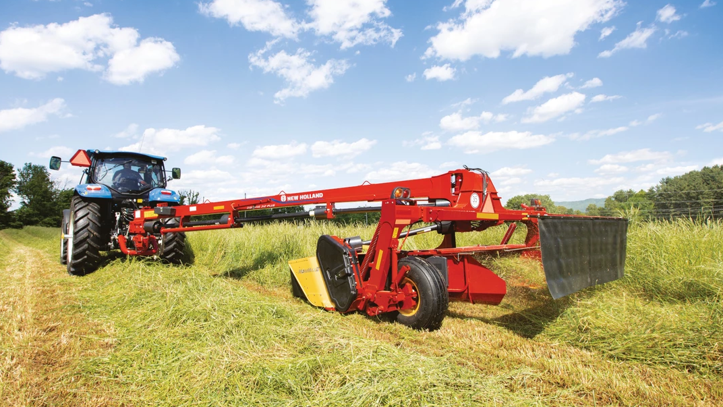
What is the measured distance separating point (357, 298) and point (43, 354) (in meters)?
2.61

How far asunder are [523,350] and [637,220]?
3984mm

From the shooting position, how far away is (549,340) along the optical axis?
3.62 m

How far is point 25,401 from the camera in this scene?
225 centimetres

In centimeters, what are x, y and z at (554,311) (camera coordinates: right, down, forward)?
(203, 114, 436)

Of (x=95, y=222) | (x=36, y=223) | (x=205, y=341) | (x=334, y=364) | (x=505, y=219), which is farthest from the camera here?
(x=36, y=223)

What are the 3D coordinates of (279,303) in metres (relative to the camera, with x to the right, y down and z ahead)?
(-0.88, 1.07, 4.33)

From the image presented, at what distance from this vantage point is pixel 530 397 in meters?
2.27

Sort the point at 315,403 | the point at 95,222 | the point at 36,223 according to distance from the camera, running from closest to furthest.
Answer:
the point at 315,403, the point at 95,222, the point at 36,223

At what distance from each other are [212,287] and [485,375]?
3457mm

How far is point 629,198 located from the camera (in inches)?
493

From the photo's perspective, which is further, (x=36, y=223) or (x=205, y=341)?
(x=36, y=223)

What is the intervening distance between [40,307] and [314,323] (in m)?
2.94

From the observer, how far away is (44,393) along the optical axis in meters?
2.35

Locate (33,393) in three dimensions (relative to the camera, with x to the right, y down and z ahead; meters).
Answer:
(-1.93, 1.12, 2.34)

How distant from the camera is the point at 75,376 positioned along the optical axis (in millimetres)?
2589

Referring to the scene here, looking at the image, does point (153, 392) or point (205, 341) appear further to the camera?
point (205, 341)

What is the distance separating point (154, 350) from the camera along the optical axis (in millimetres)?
2948

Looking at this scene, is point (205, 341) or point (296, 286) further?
point (296, 286)

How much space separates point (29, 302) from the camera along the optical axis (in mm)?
4326

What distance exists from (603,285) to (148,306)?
4.93 meters

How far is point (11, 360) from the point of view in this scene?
2779 mm

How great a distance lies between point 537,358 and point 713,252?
3.07 meters
